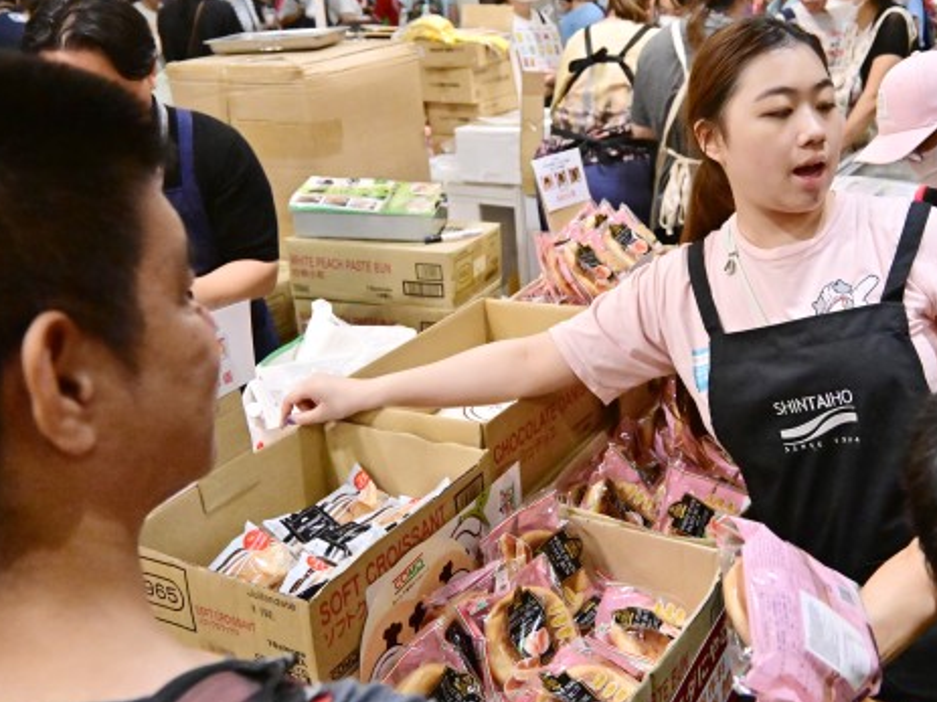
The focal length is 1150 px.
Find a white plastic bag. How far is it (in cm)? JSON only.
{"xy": [312, 359], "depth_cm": 181.3}
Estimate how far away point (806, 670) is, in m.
0.932
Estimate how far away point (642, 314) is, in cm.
143.1
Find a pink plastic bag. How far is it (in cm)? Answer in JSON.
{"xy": [798, 626], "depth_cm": 95.3}
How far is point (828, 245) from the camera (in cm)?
134.5
